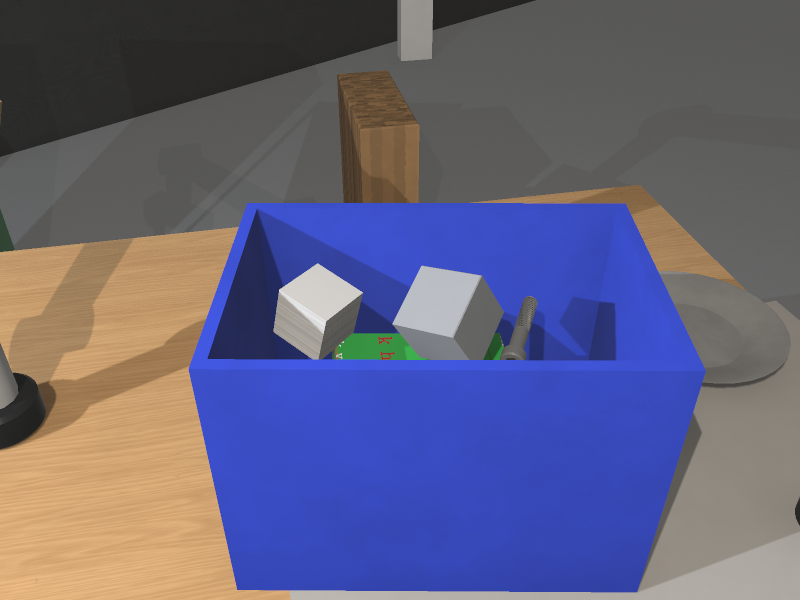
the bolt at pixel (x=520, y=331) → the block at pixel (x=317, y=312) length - 15.7cm
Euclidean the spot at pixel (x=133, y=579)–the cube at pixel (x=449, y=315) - 31.9cm
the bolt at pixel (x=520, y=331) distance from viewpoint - 57.2cm
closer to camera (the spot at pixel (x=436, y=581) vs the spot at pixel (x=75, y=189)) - the spot at pixel (x=436, y=581)
